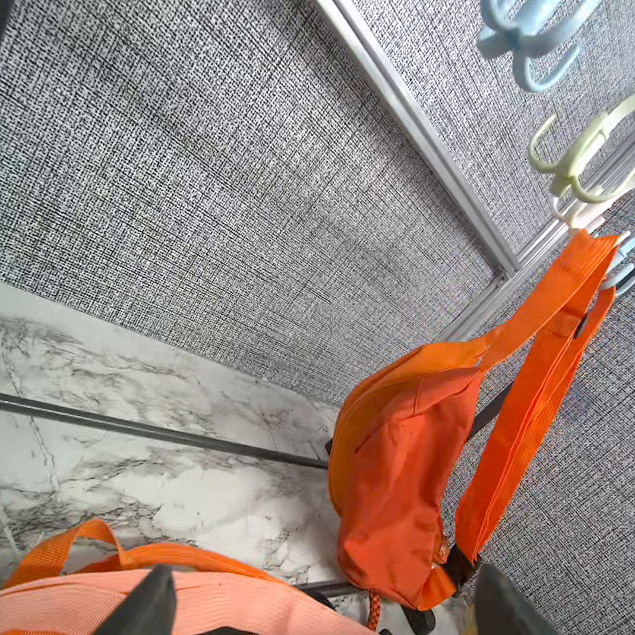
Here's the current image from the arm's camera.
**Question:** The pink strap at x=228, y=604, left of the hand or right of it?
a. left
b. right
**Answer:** a.

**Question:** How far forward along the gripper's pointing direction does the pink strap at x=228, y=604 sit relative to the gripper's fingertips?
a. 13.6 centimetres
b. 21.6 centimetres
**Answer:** a.

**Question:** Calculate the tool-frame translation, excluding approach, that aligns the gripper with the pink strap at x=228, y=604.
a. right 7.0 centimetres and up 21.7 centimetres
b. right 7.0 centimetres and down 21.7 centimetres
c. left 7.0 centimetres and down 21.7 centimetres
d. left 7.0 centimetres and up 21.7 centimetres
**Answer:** c.

